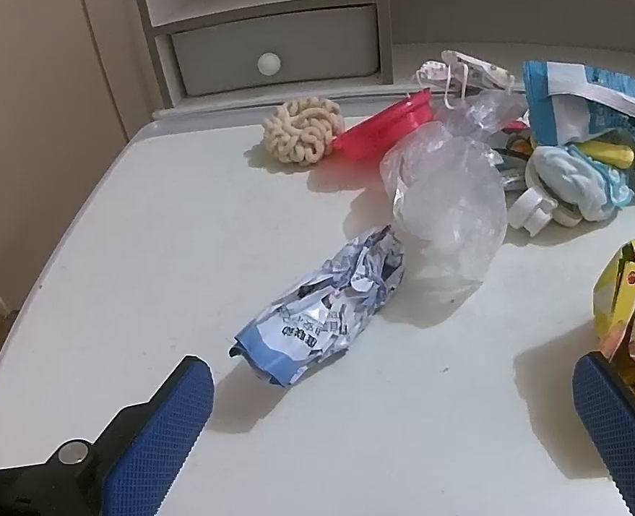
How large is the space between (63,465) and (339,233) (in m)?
0.24

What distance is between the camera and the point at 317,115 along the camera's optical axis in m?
0.34

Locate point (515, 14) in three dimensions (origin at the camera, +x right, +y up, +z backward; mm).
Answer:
(251, 321, -478)

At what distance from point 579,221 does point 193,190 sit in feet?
0.95

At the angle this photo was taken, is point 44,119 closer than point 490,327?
No

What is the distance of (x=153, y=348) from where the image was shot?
0.24 meters

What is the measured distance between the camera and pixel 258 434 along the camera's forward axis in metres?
0.20

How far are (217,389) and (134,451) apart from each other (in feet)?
0.48

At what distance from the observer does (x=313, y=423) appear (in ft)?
0.65

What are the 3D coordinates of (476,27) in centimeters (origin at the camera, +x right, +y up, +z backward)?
(20.1, 30.5, -50.1)

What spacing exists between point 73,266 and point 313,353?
8.79 inches

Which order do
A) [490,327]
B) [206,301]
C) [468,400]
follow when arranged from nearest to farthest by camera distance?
1. [468,400]
2. [490,327]
3. [206,301]

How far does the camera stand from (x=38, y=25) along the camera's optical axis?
0.57 m

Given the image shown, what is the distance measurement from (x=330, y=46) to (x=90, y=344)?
361 mm

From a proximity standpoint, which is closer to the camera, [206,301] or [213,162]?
[206,301]

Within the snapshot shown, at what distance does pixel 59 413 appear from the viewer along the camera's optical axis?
0.22m

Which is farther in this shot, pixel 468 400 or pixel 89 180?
pixel 89 180

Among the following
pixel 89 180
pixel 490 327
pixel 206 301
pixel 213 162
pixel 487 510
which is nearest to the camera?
pixel 487 510

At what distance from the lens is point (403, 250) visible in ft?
0.77

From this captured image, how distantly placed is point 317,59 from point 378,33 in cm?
7.1

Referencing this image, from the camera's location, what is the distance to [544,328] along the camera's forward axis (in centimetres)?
21.0

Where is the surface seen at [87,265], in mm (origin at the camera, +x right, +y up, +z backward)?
(-176, -8, -305)

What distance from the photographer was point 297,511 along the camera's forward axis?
16.9 centimetres
